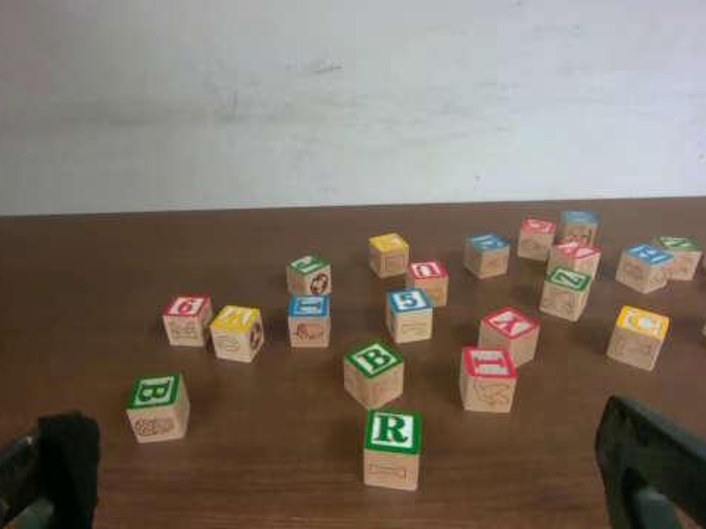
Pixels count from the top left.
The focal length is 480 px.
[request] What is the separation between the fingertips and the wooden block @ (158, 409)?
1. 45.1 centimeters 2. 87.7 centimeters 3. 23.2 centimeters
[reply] 3
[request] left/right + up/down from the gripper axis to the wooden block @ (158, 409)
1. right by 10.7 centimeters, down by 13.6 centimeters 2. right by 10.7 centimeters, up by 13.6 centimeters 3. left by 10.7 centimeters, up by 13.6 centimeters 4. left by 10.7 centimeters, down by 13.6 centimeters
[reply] 4
